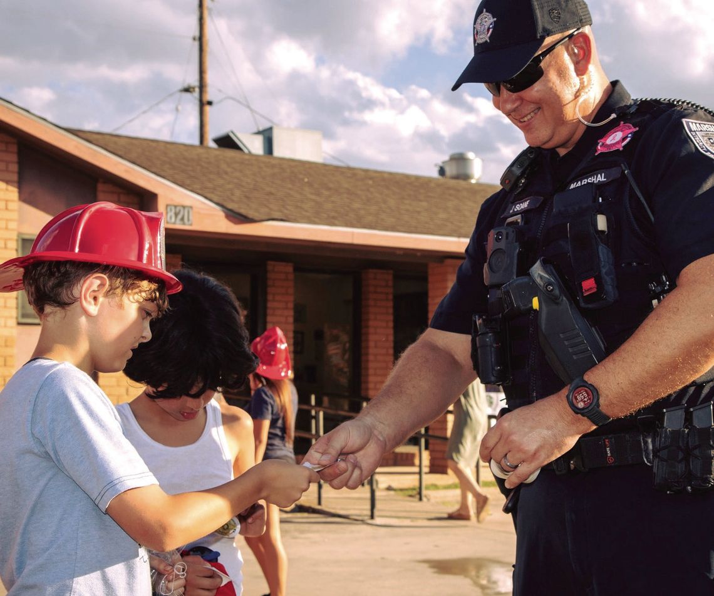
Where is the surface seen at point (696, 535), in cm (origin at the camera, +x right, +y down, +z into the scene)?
(89, 62, 233)

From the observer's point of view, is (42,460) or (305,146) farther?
(305,146)

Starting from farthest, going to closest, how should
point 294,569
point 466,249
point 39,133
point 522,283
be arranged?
point 39,133 → point 294,569 → point 466,249 → point 522,283

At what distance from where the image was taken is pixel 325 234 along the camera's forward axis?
1103cm

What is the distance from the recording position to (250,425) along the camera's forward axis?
146 inches

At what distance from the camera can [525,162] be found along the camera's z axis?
3.01 meters

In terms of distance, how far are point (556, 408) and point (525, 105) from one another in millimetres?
1015

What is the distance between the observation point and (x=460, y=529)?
30.4ft

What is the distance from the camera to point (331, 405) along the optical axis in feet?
47.4

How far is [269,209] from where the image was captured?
36.5ft

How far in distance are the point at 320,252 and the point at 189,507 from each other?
381 inches

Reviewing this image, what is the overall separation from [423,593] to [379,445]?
4.16 meters

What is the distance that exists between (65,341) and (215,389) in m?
0.85

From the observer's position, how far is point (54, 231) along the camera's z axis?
8.18ft

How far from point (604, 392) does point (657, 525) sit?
416mm

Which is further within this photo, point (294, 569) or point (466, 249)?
point (294, 569)

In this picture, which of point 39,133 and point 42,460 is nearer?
point 42,460

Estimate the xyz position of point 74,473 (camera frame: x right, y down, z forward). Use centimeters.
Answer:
(-70, 43, 220)

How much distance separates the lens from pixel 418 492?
12.1 m

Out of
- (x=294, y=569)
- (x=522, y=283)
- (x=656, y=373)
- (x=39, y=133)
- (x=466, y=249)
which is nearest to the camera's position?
(x=656, y=373)

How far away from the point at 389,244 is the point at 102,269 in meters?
9.17

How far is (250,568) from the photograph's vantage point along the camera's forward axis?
7.55 m

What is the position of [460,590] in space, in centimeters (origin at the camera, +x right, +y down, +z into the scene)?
(80, 227, 693)
